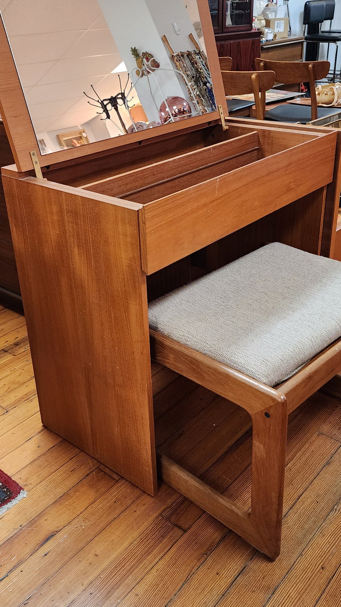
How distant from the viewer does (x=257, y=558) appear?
1.28 m

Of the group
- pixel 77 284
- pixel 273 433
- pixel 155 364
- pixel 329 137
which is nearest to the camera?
pixel 273 433

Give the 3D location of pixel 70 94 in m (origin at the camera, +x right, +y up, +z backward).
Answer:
(-0.24, 0.49, -1.32)

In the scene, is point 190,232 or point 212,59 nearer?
point 190,232

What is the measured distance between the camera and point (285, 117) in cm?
307

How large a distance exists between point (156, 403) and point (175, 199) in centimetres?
86

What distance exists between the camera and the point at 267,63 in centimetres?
282

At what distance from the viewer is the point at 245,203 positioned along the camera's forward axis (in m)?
1.34

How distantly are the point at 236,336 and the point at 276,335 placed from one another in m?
0.09

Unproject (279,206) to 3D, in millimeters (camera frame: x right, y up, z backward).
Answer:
(287, 255, -1469)

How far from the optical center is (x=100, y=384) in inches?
54.4

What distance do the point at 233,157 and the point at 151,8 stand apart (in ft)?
1.54

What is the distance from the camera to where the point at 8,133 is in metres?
1.22

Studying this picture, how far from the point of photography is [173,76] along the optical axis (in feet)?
5.20

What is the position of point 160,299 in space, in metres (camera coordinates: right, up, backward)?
(-0.02, 0.01, -1.38)

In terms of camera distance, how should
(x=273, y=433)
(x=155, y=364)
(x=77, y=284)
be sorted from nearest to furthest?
(x=273, y=433)
(x=77, y=284)
(x=155, y=364)

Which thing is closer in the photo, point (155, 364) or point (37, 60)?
point (37, 60)

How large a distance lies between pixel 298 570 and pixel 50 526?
1.91 feet

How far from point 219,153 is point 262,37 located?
432cm

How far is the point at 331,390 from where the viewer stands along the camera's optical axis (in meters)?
1.78

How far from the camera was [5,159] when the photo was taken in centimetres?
191

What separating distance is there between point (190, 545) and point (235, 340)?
1.63 feet
